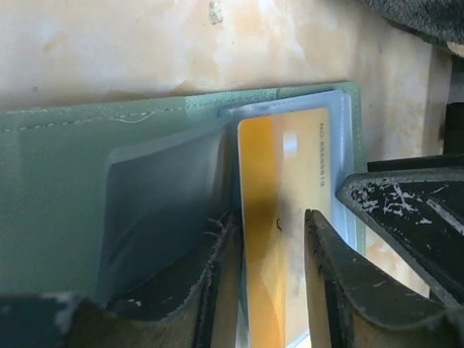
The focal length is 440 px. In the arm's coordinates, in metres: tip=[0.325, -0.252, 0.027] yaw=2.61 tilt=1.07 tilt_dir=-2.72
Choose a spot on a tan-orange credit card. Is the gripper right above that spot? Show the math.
Tan-orange credit card: pixel (284, 140)
Where the gripper would land: (265, 218)
Gap right in the image ≈ 0.008 m
Gap up in the image ≈ 0.027 m
Image right, in the arm's axes = (cos(yaw), sin(yaw)) = (cos(2.61), sin(2.61)) = (-0.862, 0.507)
Image up, in the arm's axes = (-sin(yaw), cos(yaw)) = (-0.507, -0.862)
Move = gap right × image right + gap up × image up = 0.008 × (-0.862, 0.507) + 0.027 × (-0.507, -0.862) = (-0.021, -0.019) m
Goal = tip + move = (0.325, -0.252) + (-0.021, -0.019) = (0.304, -0.271) m
Length of the move = √((-0.021)² + (-0.019)²) = 0.028 m
Lined up (within 0.02 m)? 0.028 ≥ 0.02, so no
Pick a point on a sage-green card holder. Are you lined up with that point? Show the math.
Sage-green card holder: pixel (30, 155)
Where the gripper would land: (265, 218)
Gap right in the image ≈ -0.072 m
Gap up in the image ≈ 0.024 m
Image right, in the arm's axes = (cos(yaw), sin(yaw)) = (cos(2.61), sin(2.61)) = (-0.862, 0.507)
Image up, in the arm's axes = (-sin(yaw), cos(yaw)) = (-0.507, -0.862)
Move = gap right × image right + gap up × image up = -0.072 × (-0.862, 0.507) + 0.024 × (-0.507, -0.862) = (0.050, -0.057) m
Goal = tip + move = (0.325, -0.252) + (0.050, -0.057) = (0.375, -0.309) m
Length of the move = √(0.050² + (-0.057)²) = 0.076 m
Lined up (within 0.02 m)? 0.076 ≥ 0.02, so no
